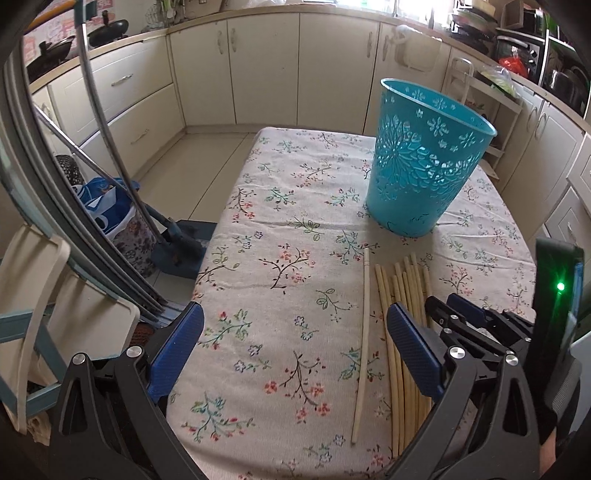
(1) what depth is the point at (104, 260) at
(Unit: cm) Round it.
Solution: The point at (104, 260) lies at roughly 36 centimeters from the camera.
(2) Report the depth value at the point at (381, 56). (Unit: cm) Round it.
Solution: Measured from the camera, the point at (381, 56) is 75 centimeters away.
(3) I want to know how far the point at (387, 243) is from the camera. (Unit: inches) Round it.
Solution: From the viewpoint of this photo, the point at (387, 243) is 10 inches away.
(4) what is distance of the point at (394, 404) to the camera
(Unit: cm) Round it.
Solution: Relative to the camera, the point at (394, 404) sits at a depth of 14 centimeters.
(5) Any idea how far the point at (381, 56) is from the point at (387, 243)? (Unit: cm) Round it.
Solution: The point at (387, 243) lies at a distance from the point at (381, 56) of about 105 centimeters.
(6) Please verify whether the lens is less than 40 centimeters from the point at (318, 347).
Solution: yep
